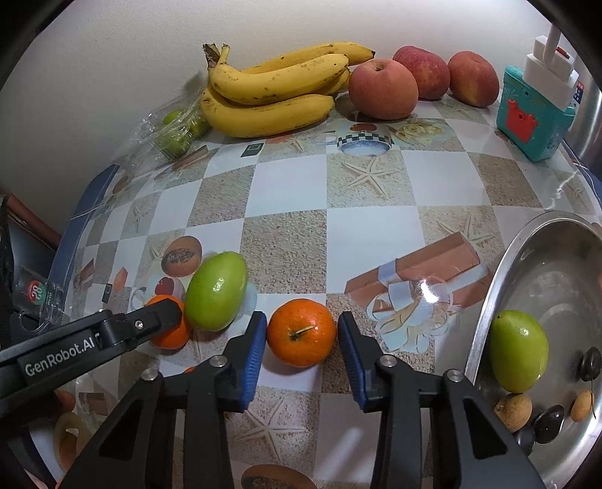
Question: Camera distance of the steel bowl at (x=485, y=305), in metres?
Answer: 0.084 metres

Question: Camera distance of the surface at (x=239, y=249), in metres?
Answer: 0.173 metres

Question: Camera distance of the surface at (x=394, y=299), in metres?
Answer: 0.129 metres

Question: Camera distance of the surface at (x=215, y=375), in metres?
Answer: 0.069 metres

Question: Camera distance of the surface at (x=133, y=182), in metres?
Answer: 0.298 metres

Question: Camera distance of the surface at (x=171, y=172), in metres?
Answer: 0.261 metres

